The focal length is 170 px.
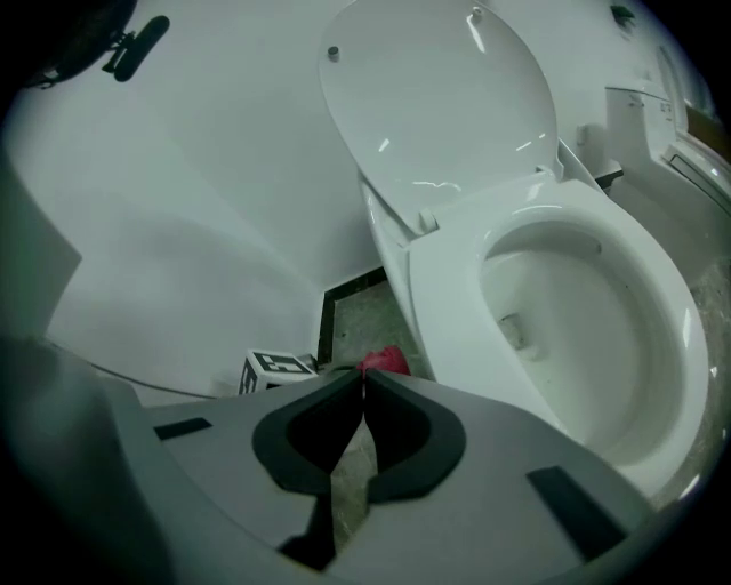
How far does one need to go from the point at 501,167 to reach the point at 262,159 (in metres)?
0.64

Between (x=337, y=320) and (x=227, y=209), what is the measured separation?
67.6 cm

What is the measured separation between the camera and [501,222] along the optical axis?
195 mm

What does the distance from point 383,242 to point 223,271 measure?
0.50 metres

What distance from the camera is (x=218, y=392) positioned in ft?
1.03

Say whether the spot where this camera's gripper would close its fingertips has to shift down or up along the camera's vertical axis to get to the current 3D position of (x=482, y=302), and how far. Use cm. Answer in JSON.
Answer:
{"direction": "up", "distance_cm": 3.9}

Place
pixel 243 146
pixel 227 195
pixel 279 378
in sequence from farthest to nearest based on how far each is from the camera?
pixel 227 195, pixel 243 146, pixel 279 378

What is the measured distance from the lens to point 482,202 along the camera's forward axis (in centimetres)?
21.6

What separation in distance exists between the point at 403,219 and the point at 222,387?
0.56 metres

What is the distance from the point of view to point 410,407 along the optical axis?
65 millimetres

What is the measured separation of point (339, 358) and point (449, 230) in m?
0.66

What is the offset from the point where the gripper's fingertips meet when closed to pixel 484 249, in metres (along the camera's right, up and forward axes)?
(0.162, 0.105, 0.089)

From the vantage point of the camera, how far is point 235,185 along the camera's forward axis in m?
0.47

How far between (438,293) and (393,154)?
21.3cm

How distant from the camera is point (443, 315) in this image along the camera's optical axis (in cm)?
17.7

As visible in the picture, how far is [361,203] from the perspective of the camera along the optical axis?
0.59m

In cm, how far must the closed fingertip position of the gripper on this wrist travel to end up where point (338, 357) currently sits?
66.7

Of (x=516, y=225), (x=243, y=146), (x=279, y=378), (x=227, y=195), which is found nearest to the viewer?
(x=279, y=378)

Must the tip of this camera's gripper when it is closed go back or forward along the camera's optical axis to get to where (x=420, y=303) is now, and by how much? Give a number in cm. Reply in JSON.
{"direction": "forward", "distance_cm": 8.9}

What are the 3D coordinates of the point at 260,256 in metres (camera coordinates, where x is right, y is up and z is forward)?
(-0.402, 0.127, 0.594)

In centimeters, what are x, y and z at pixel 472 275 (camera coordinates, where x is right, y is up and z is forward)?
(12.4, 1.6, 18.3)

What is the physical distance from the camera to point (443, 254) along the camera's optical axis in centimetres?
21.3

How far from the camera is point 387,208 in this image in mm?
262

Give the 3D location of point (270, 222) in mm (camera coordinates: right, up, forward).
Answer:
(-365, 256, 581)

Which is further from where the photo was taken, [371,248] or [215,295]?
[371,248]

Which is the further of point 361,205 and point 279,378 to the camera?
point 361,205

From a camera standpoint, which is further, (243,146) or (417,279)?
(243,146)
